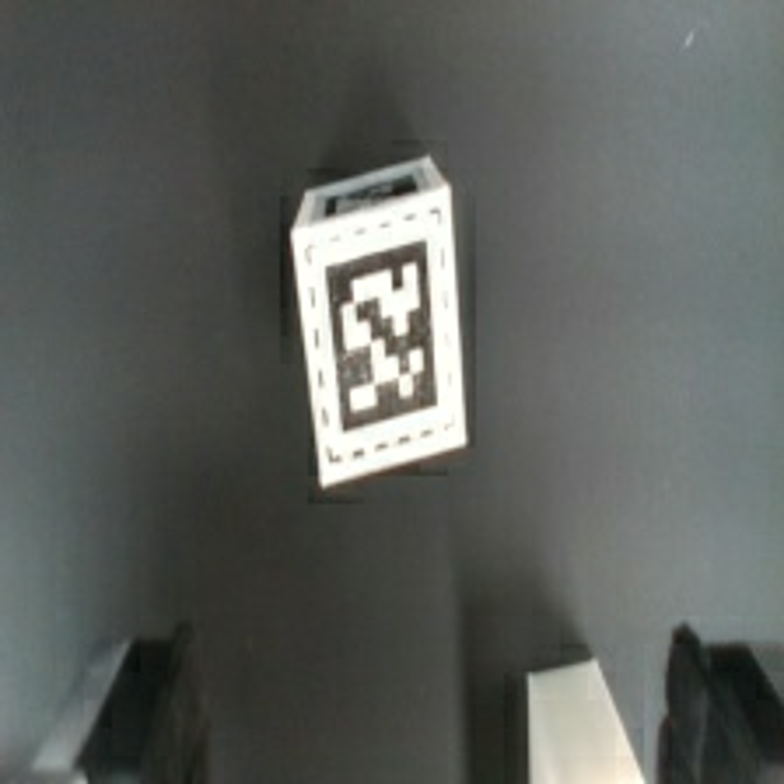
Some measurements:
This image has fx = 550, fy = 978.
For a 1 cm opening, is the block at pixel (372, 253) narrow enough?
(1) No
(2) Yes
(1)
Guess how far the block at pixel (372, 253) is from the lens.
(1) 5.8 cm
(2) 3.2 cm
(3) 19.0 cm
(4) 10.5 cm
(4)
